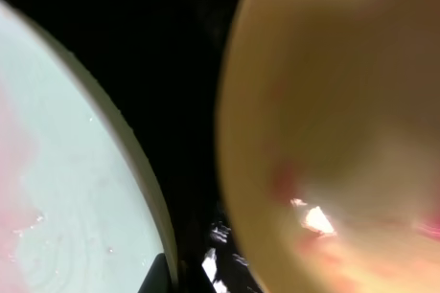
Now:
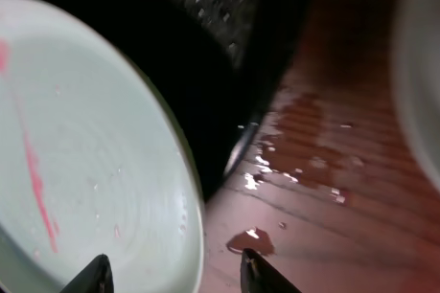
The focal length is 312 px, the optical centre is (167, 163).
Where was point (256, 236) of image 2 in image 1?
out of view
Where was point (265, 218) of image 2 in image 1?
out of view
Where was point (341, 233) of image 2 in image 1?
out of view
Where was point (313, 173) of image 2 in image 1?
out of view
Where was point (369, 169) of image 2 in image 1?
out of view
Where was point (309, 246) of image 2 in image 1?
out of view
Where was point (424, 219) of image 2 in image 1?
out of view
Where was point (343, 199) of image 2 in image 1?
out of view
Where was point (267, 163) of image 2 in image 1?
out of view
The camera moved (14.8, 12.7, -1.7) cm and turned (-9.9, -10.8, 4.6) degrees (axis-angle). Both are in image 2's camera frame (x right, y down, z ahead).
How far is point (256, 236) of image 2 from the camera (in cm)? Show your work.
Same point in image 1: out of view, so can't triangulate
Estimated depth ~ 16.1 cm
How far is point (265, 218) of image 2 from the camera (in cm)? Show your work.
Same point in image 1: out of view, so can't triangulate
Estimated depth ~ 15.3 cm
